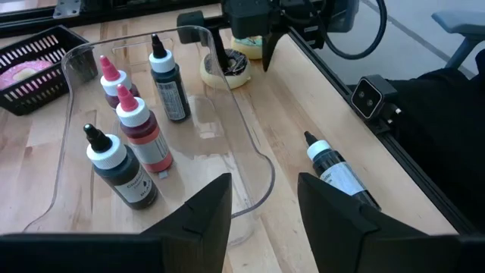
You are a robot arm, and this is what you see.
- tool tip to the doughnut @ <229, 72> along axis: 29.3 cm.
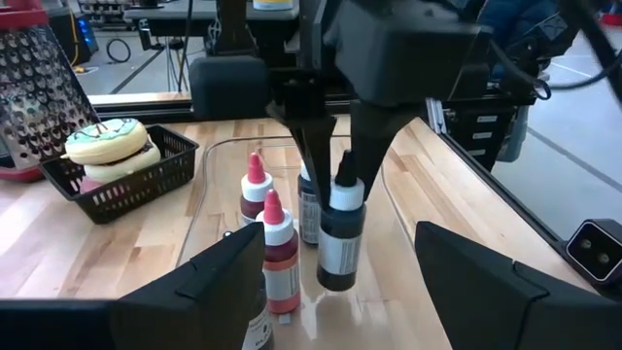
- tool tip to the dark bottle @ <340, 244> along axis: 10.5 cm.
